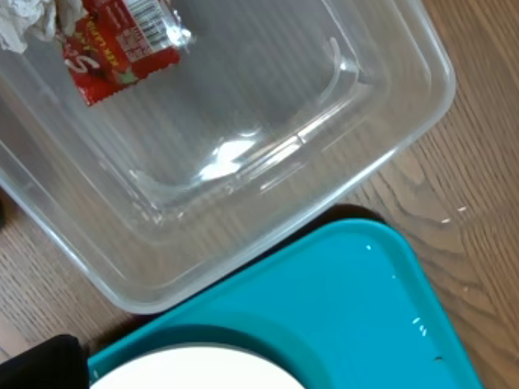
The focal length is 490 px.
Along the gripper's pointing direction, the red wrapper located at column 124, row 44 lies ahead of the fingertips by 7.8 in.
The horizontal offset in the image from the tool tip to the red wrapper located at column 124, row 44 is 4.1 in to the left.
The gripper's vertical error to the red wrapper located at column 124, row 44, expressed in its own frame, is 1.1 in up.
